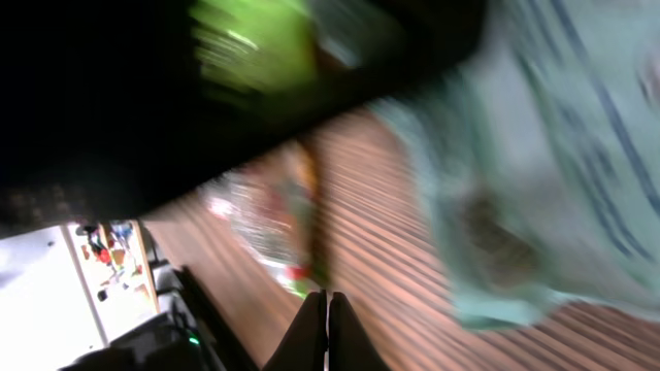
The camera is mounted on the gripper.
The gap from the gripper tips to the pale teal plastic packet is around 0.072 meters.
